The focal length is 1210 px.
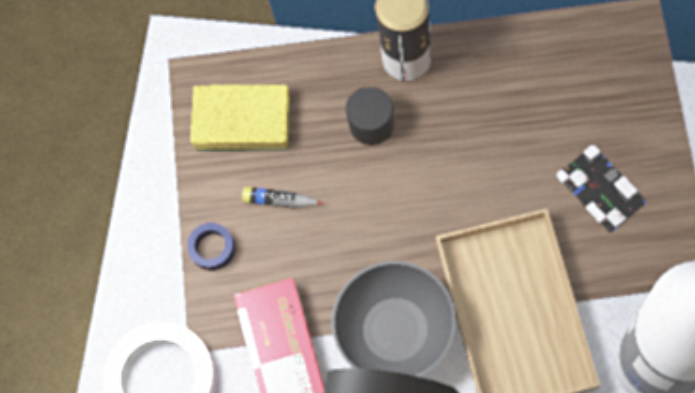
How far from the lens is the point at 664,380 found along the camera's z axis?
1.068 metres

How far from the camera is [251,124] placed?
50.95 inches

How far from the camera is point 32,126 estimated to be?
2216 millimetres

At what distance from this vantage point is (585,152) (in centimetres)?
128.2

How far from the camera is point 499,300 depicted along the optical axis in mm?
1237

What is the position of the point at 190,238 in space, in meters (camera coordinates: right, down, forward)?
(-0.162, 0.044, 1.270)

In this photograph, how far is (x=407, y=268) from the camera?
122.0 centimetres

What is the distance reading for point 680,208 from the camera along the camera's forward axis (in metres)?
1.254

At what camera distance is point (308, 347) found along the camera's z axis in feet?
3.985

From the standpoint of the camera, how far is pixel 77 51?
88.86 inches
